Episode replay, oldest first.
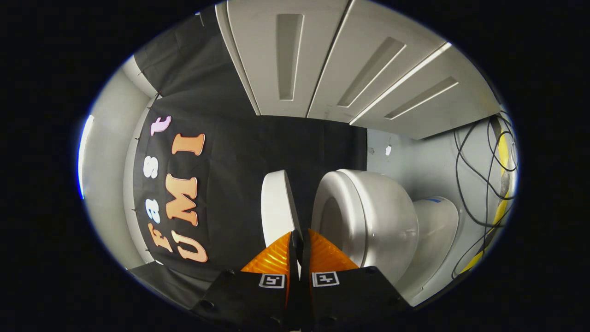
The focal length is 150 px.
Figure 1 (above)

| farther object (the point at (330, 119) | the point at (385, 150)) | the point at (385, 150) |
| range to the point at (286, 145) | 0.89 meters |
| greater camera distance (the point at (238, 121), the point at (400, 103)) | the point at (238, 121) |
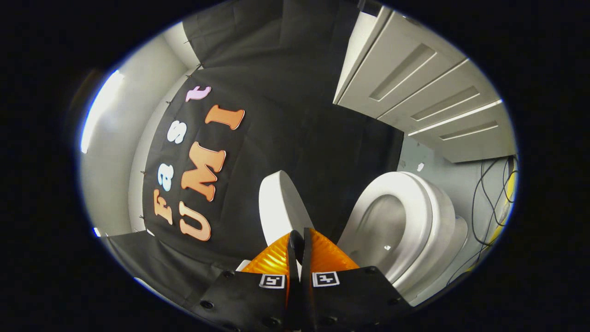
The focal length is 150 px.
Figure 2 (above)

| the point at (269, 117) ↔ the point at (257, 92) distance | 0.28 meters |
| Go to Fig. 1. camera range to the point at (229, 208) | 0.83 meters |
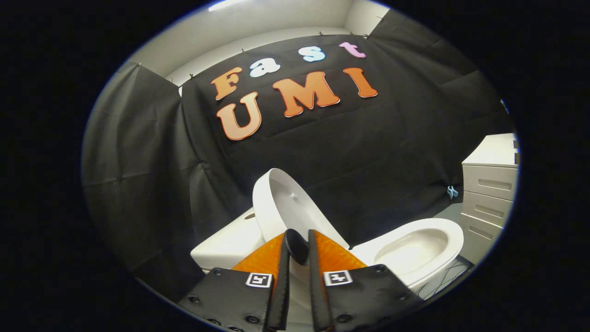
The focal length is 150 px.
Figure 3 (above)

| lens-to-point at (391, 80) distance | 0.86 meters |
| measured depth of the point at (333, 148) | 0.87 meters |
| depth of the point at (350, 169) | 0.88 meters |
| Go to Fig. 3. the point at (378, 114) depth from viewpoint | 0.86 meters |
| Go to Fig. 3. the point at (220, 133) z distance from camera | 0.94 meters |
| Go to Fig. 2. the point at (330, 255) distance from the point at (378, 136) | 1.01 meters |
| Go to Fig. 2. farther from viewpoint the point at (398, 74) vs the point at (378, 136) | the point at (378, 136) |
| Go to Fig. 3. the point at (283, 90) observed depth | 0.86 meters |
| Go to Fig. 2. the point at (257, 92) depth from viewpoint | 0.93 meters |
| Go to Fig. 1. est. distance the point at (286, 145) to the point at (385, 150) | 0.57 meters |
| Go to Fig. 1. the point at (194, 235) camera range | 0.80 meters |
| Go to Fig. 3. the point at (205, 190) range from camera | 0.91 meters |
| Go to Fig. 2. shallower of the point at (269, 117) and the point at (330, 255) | the point at (330, 255) |
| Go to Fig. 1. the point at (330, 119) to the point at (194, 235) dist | 1.16 meters |
